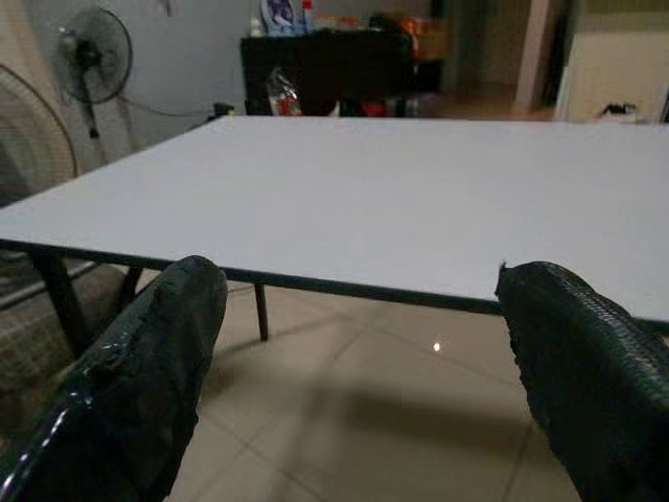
Question: checking depth order, the spot at <176, 395> or the spot at <36, 317> nearer the camera?
(1) the spot at <36, 317> (2) the spot at <176, 395>
Answer: 2

Question: checking depth order, the spot at <579, 352> or the spot at <417, 292> nearer the camera?
(1) the spot at <579, 352> (2) the spot at <417, 292>
Answer: 1

Question: checking depth order, the spot at <406, 284> or the spot at <115, 274> nearer the camera?
(1) the spot at <115, 274> (2) the spot at <406, 284>
Answer: 2

Question: What distance is there between the spot at <579, 352> and the spot at <417, 292>?
(1) 27.1 centimeters (2) 13.7 centimeters (3) 7.0 centimeters
Answer: 1

Question: Depth estimate for the spot at <181, 279>, please.
(1) 8.4 centimeters (2) 5.9 centimeters (3) 12.1 centimeters
Answer: 1

